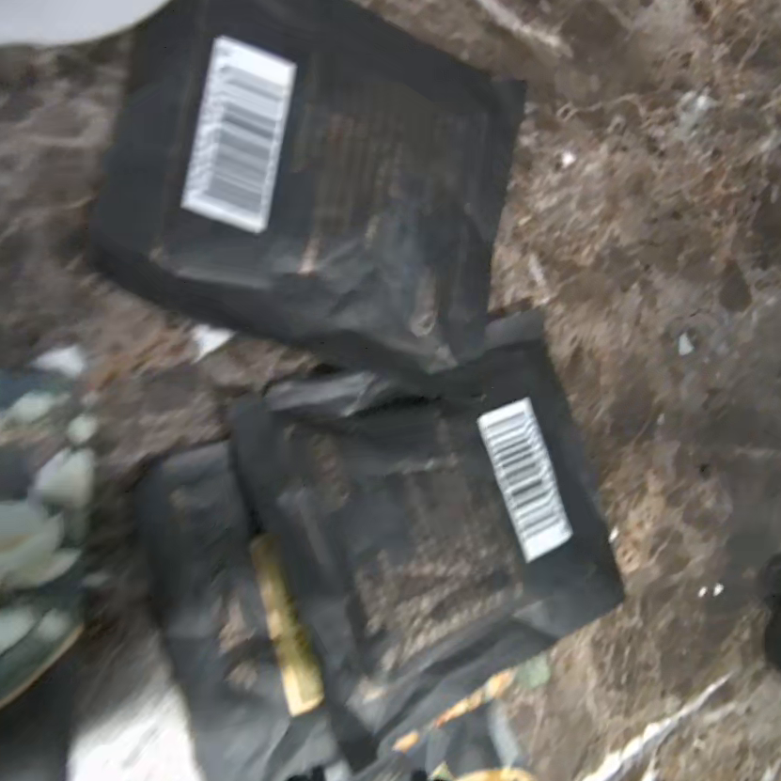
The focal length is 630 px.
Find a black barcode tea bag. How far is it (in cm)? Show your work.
Pixel: (305, 178)
Edge pixels: (127, 95), (498, 219)
Size in the image = √((498 - 127)² + (219 - 95)²) = 391 px
Physical size ≈ 8.6 cm
Distance from the camera = focal length × physical size / size in the image = 630 × 8.6 / 391 = 13.9 cm
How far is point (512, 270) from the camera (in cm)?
16.8
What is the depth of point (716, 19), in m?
0.20
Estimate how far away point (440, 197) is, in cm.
15.2
